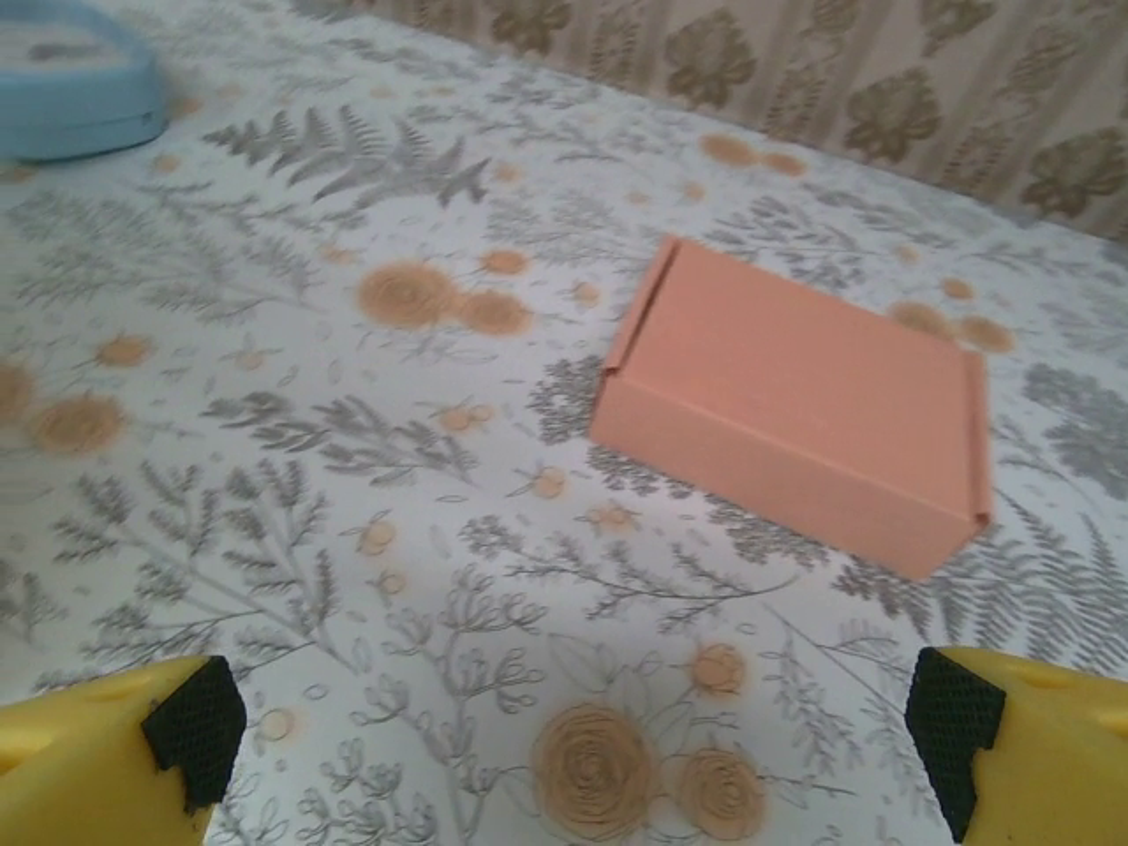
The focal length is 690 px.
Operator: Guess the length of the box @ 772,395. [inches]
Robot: It's about 6.0 inches long.
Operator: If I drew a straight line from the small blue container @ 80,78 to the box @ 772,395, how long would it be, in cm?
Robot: They're about 34.3 centimeters apart.
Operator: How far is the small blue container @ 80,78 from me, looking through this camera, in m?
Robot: Roughly 0.315 meters from the viewpoint.
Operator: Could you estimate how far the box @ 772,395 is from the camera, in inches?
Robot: That's 10.6 inches.
